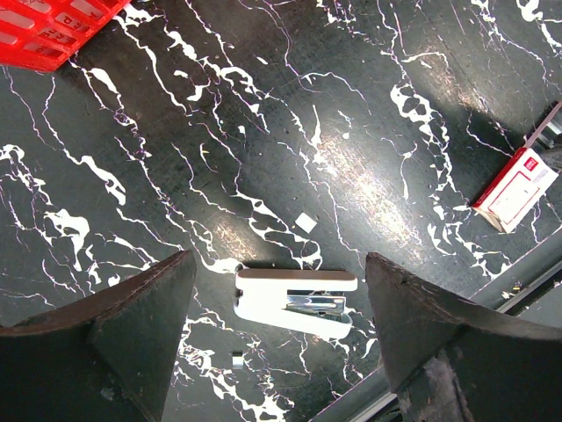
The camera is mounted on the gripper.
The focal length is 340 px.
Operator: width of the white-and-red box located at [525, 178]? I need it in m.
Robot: 0.042 m
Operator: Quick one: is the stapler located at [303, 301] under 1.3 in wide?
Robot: nope
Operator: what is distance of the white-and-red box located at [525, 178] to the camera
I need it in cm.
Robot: 29.9 cm
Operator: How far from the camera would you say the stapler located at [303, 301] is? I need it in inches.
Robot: 11.6 in
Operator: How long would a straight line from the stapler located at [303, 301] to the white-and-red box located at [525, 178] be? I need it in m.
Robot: 0.224 m
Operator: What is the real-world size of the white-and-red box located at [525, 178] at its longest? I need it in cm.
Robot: 6.8 cm
